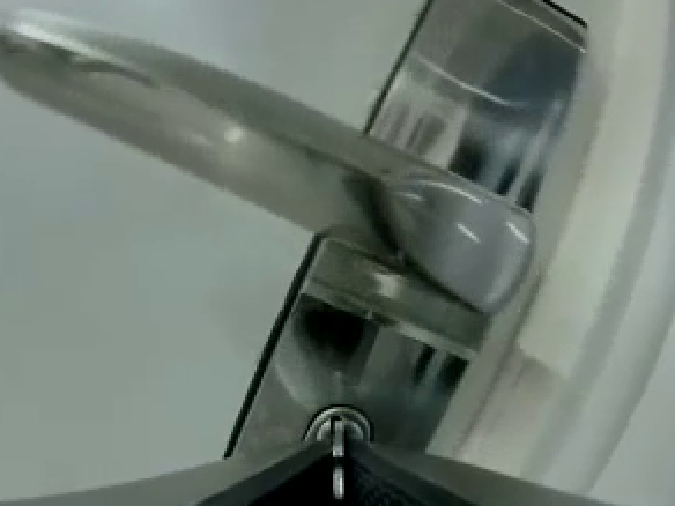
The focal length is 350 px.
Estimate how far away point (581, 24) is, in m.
0.116
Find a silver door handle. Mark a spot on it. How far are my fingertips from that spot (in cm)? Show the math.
Where the fingertips would meet: pixel (315, 434), depth ~ 10.7 cm
Silver door handle: pixel (260, 146), depth ~ 5.7 cm
Ahead = object depth - fingertip depth = 5.7 - 10.7 = -5.0 cm
Right of the fingertips ~ -0.6 cm
Down from the fingertips ~ -7.4 cm
Straight-line distance = sqrt(ahead**2 + right**2 + down**2) = sqrt((-5.0)**2 + (-0.6)**2 + (-7.4)**2) = 9.0 cm
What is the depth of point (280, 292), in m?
0.126
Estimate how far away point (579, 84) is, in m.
0.116
